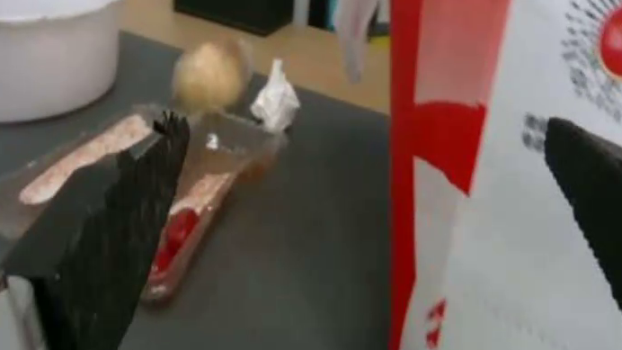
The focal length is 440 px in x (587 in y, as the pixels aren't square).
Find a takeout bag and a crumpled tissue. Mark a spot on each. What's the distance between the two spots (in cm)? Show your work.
Takeout bag: at (586, 107), depth ≈ 17.3 cm
Crumpled tissue: at (274, 99), depth ≈ 50.8 cm
Difference across the image ≈ 17.2 cm
Depth difference = 50.8 - 17.3 = 33.5 cm
Straight-line distance = sqrt(difference across the image^2 + depth difference^2) = sqrt(17.2^2 + 33.5^2) = 37.7 cm
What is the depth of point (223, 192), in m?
0.372
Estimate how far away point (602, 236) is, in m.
0.100
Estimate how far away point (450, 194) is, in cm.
21.1
